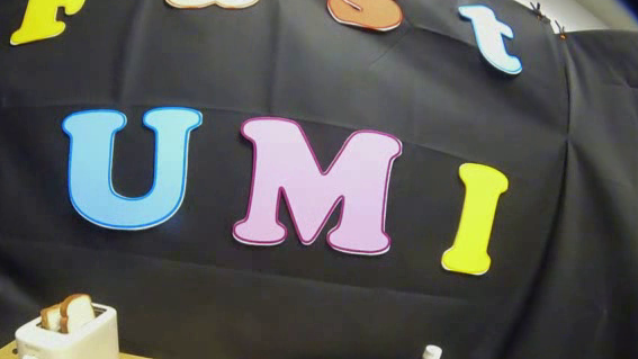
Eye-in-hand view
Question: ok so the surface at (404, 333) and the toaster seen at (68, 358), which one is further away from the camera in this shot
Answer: the surface at (404, 333)

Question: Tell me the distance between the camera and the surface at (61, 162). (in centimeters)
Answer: 74.2 cm

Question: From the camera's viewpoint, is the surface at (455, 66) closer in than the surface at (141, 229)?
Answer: no

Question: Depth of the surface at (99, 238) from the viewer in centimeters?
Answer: 74.5 cm

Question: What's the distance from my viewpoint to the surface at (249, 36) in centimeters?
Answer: 85.6 cm

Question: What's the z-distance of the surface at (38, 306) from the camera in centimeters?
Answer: 70.2 cm

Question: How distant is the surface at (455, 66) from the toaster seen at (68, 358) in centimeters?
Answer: 119.6 cm

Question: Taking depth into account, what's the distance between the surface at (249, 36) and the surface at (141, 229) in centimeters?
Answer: 60.5 cm

